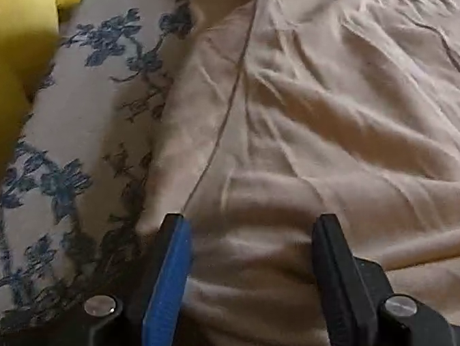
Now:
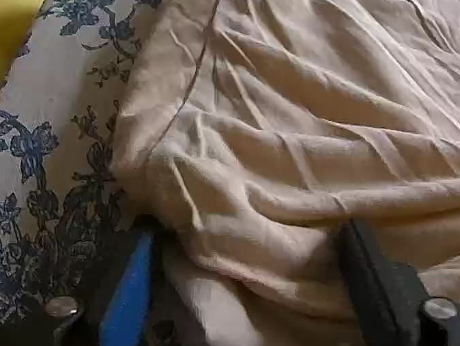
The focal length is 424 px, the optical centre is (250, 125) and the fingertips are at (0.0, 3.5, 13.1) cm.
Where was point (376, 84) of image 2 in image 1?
[408, 119]
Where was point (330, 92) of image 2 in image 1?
[364, 130]
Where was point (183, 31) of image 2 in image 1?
[214, 68]
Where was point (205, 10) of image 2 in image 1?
[235, 46]
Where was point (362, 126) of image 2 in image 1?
[395, 166]
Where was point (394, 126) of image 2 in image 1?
[426, 162]
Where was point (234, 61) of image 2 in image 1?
[266, 102]
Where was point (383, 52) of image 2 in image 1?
[414, 87]
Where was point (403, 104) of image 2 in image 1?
[435, 140]
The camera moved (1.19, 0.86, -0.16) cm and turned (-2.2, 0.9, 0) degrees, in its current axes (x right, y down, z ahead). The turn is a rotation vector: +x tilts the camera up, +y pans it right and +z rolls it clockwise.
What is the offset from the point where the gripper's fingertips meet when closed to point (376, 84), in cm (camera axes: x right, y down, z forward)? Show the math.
In image 1: (408, 119)
Lens distortion: too large to triangulate
Depth by eye ≈ 16.0 cm
Right of the camera ≈ 4.9 cm
Down from the camera ≈ -1.6 cm
Offset = (right, down, depth) - fingertips = (4.9, -1.6, 16.0) - (0.0, 3.5, 13.1) = (4.9, -5.1, 2.9) cm
Between the fingers? no
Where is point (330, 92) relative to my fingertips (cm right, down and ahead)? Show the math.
In image 1: (364, 130)
Lens distortion: too large to triangulate
Depth by eye ≈ 15.0 cm
Right of the camera = (x - centre x) × depth / focal length = (330 - 250) × 15.0 / 424 = 2.8 cm
Down from the camera = (y - centre y) × depth / focal length = (92 - 125) × 15.0 / 424 = -1.2 cm
Offset = (right, down, depth) - fingertips = (2.8, -1.2, 15.0) - (0.0, 3.5, 13.1) = (2.8, -4.7, 1.9) cm
Between the fingers? no
